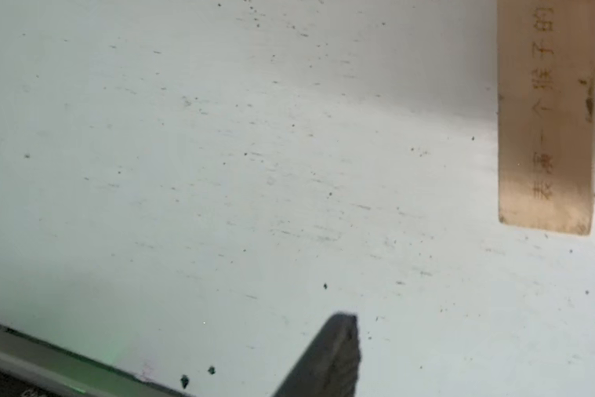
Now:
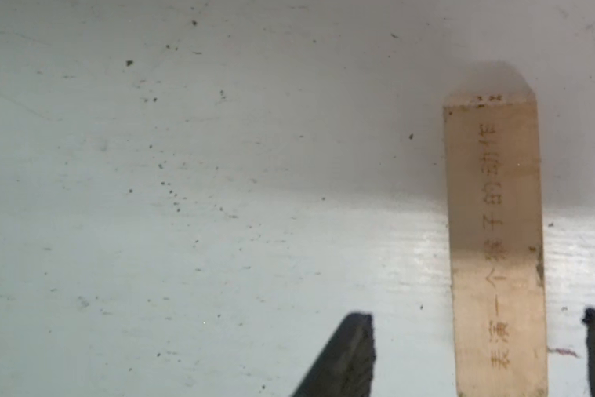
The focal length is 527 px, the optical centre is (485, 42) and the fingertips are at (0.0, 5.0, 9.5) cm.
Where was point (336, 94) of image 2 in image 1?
out of view
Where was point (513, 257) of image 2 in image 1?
[562, 89]
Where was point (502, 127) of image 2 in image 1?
out of view
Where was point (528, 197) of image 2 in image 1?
[582, 26]
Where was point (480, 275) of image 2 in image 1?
[527, 104]
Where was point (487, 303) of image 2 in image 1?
[533, 133]
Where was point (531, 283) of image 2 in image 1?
[580, 118]
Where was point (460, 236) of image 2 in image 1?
[508, 62]
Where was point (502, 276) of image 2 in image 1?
[549, 107]
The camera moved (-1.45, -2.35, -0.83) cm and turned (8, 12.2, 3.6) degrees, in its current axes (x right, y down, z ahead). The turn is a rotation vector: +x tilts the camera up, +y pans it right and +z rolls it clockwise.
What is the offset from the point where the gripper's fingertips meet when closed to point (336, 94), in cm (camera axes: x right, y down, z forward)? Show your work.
Same point in image 1: out of view, so can't triangulate
Depth ~ 14.8 cm
Right of the camera = (x - centre x) * depth / focal length = (336 - 485) * 14.8 / 527 = -4.2 cm
Down from the camera = (y - centre y) * depth / focal length = (94 - 42) * 14.8 / 527 = 1.5 cm
Offset = (right, down, depth) - fingertips = (-4.2, 1.5, 14.8) - (0.0, 5.0, 9.5) = (-4.2, -3.5, 5.3) cm
Would the fingertips close on that exact spot? no
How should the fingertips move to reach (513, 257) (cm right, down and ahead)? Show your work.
Same point in image 1: (562, 89)
Lens distortion: small, but non-square pixels can throw off triangulation
Depth ~ 13.4 cm
Right of the camera ~ 0.7 cm
Down from the camera ~ 5.1 cm
Offset = (right, down, depth) - fingertips = (0.7, 5.1, 13.4) - (0.0, 5.0, 9.5) = (0.7, 0.1, 3.9) cm
Would the fingertips close on that exact spot? no
